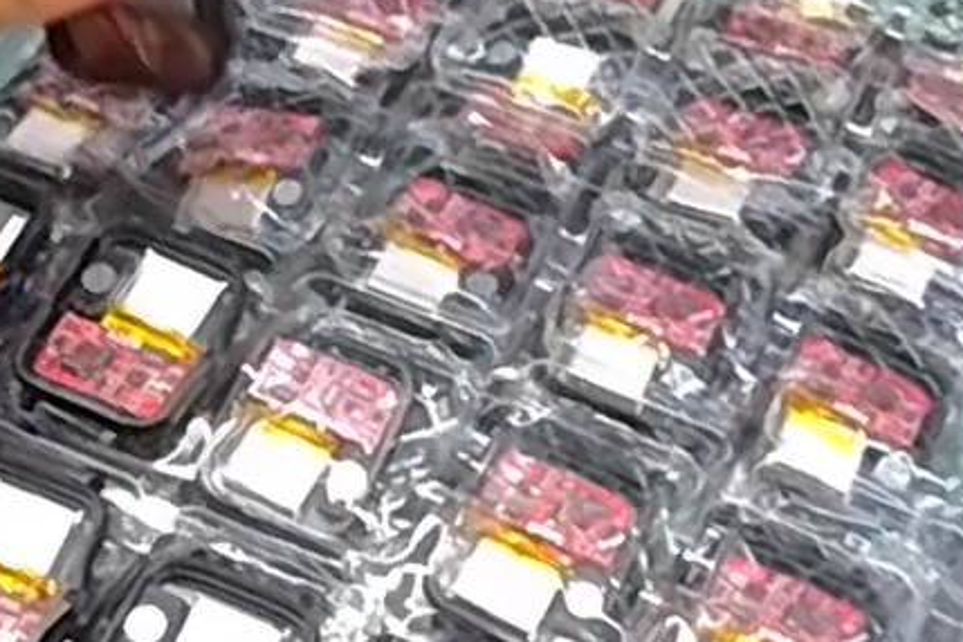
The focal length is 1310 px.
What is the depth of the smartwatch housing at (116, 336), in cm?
27.2
